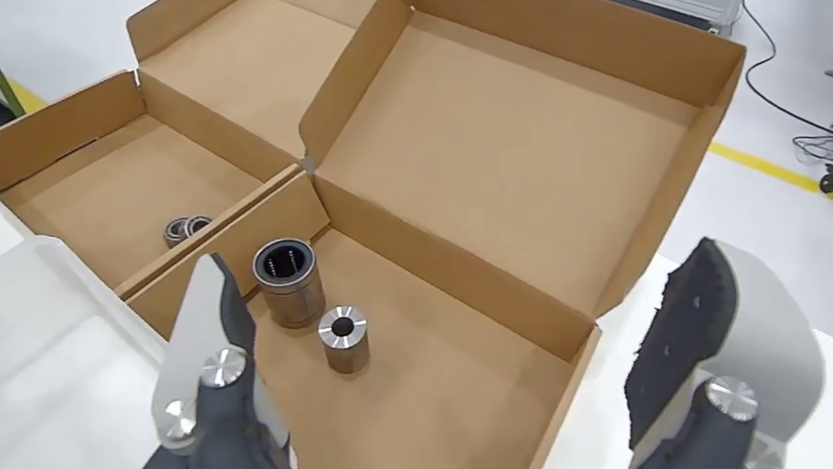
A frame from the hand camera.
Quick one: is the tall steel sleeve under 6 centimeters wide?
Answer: yep
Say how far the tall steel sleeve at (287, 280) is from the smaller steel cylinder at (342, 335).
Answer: ~6.6 centimeters
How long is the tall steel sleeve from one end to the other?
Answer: ~8.2 centimeters
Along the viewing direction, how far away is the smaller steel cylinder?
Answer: ~36.9 centimeters
